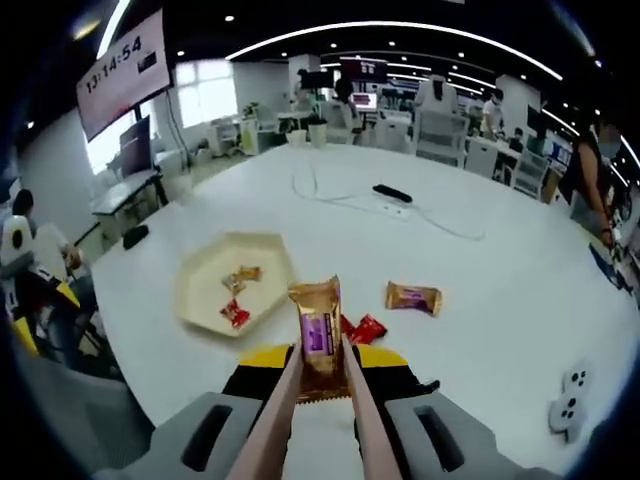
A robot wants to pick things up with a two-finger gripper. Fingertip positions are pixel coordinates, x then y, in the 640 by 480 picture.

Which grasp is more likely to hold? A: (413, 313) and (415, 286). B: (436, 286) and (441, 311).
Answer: A

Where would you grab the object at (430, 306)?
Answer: [[409, 321], [419, 280]]

